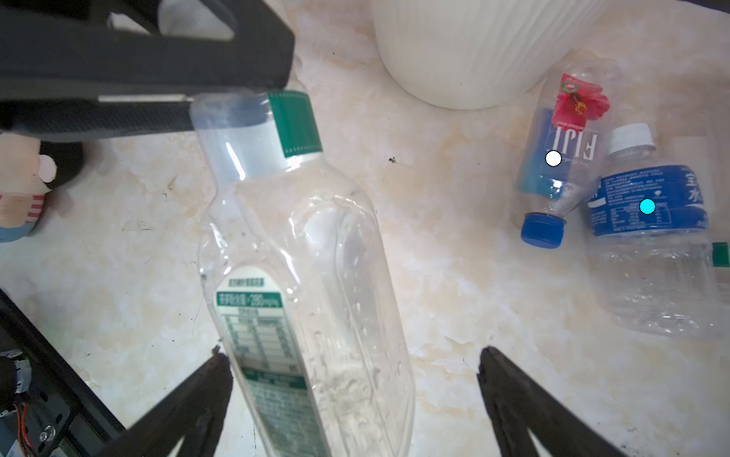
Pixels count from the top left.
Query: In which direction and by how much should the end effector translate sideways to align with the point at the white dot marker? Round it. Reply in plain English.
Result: 0.17 m to the right, roughly.
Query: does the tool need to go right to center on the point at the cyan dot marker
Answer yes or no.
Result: yes
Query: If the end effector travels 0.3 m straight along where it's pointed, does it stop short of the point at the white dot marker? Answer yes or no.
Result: no
